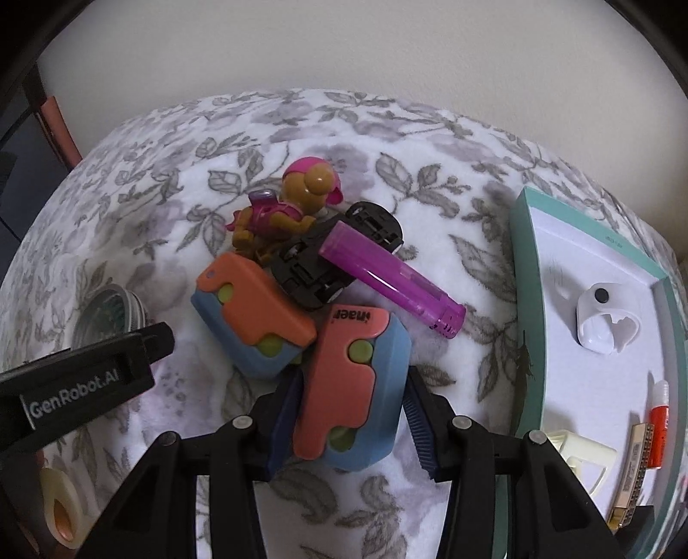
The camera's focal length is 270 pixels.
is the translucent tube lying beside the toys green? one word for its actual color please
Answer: purple
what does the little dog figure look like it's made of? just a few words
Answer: hard molded plastic
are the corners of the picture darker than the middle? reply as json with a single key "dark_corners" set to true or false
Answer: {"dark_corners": true}
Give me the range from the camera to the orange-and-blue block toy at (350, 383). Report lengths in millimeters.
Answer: approximately 102 millimeters
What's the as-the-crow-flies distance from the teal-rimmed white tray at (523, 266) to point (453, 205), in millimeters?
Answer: approximately 69 millimeters
